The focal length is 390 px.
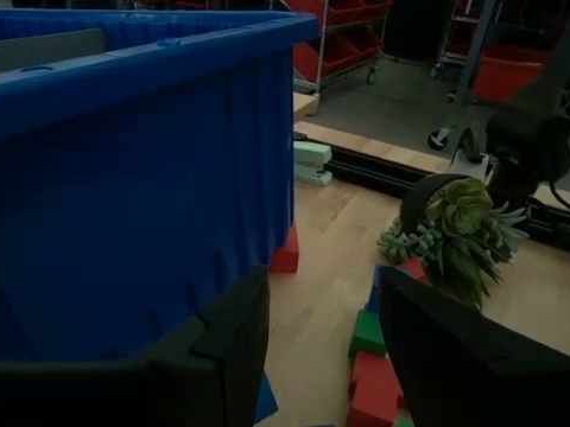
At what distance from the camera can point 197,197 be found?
0.228 metres

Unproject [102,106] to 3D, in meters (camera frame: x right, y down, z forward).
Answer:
(-0.066, -0.039, 0.139)

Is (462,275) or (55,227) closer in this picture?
(55,227)

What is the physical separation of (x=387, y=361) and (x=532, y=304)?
0.658 ft

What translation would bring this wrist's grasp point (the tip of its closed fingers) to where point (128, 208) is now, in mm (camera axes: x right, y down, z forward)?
(-87, -23, 75)

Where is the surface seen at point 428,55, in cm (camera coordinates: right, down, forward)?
(141.4, -156.6, 375.9)

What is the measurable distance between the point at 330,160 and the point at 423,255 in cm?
26.1

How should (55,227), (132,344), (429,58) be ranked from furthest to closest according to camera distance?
(429,58)
(132,344)
(55,227)

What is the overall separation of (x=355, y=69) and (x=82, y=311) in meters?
3.326

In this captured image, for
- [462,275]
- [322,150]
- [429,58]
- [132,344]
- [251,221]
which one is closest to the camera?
[132,344]

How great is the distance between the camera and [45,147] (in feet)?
0.440

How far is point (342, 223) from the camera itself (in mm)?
496

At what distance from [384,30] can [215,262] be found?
11.846 ft

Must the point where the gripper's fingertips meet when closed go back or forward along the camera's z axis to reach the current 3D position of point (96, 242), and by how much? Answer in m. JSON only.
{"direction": "forward", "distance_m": 0.065}

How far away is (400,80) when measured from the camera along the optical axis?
366.7 cm

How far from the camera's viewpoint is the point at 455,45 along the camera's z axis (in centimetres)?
358.8

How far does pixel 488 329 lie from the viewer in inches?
2.68

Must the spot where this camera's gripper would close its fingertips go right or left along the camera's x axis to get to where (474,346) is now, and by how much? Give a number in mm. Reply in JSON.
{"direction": "right", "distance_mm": 19}

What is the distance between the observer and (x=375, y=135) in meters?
2.507

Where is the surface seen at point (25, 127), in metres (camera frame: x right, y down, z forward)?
(-0.079, -0.026, 0.117)

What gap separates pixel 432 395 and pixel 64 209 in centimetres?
14.6

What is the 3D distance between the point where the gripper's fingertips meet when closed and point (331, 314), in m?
0.271

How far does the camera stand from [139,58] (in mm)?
150

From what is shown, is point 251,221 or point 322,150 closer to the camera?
point 251,221

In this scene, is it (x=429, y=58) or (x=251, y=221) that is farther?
(x=429, y=58)

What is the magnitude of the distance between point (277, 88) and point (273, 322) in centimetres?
20.6

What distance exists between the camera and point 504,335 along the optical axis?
0.217ft
